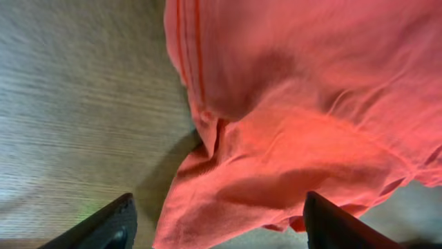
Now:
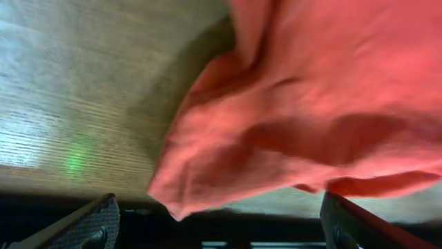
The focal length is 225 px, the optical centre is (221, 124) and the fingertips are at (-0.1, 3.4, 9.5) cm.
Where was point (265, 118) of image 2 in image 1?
[229, 183]
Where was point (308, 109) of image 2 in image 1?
[258, 173]
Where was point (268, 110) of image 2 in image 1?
[230, 177]
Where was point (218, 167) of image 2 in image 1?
[202, 220]
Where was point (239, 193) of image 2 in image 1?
[220, 238]
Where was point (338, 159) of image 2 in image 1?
[286, 204]
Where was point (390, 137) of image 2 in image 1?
[319, 184]
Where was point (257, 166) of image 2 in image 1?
[229, 216]
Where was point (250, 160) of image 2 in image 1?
[224, 212]
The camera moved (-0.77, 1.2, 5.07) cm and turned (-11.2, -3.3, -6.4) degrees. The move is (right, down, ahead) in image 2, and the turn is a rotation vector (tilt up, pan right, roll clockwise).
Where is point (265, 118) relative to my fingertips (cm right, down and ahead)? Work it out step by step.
Same point in image 1: (229, 183)
Lens distortion: small
With the camera's turn undone = (229, 183) rotated by (11.2, 3.3, 6.4) degrees = (238, 139)
Shift in x = 238 - 265 = -27 px
Pixels from centre = 238 - 221 = 17 px
Depth = (focal length · move right - pixels from centre · move ahead) / shift = (225 · (-0.77) - 17 · 5.07) / (-27) = (-173.25 - 86.19) / (-27) = -259.44 / (-27) = 9.6 cm
Right of the camera = (x - centre x) · depth / focal length = (265 - 221) · 9.6 / 225 = 1.9 cm
Down from the camera = (y - centre y) · depth / focal length = (118 - 124) · 9.6 / 225 = -0.3 cm
From the fingertips = (right, down, depth) - fingertips = (1.9, -0.3, 9.6) - (-0.1, 3.4, 9.5) = (2.0, -3.7, 0.1) cm
If I closed now, would that point be between the fingertips? no
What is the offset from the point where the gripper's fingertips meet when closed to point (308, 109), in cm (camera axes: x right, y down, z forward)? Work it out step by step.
Same point in image 1: (258, 173)
Lens distortion: small
With the camera's turn undone = (258, 173) rotated by (11.2, 3.3, 6.4) degrees = (267, 133)
Shift in x = 267 - 308 = -41 px
Pixels from centre = 267 - 221 = 46 px
Depth = (focal length · move right - pixels from centre · move ahead) / shift = (225 · (-0.77) - 46 · 5.07) / (-41) = (-173.25 - 233.22) / (-41) = -406.47 / (-41) = 9.9 cm
Right of the camera = (x - centre x) · depth / focal length = (308 - 221) · 9.9 / 225 = 3.8 cm
Down from the camera = (y - centre y) · depth / focal length = (109 - 124) · 9.9 / 225 = -0.7 cm
From the fingertips = (right, down, depth) - fingertips = (3.8, -0.7, 9.9) - (-0.1, 3.4, 9.5) = (3.9, -4.1, 0.4) cm
If I closed now, would that point be between the fingertips? no
